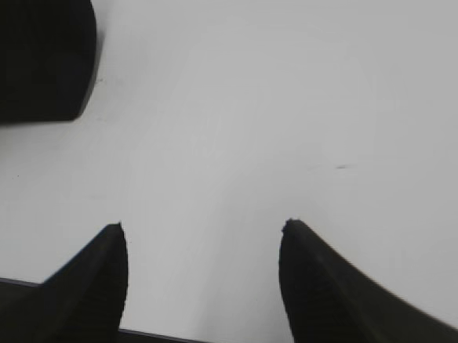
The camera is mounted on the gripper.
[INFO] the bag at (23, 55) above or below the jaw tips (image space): Above.
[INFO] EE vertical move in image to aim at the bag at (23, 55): Up.
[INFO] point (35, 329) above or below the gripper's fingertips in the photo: Below.
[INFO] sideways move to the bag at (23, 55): 0.165 m to the left.
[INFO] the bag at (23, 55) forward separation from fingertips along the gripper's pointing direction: 0.281 m.
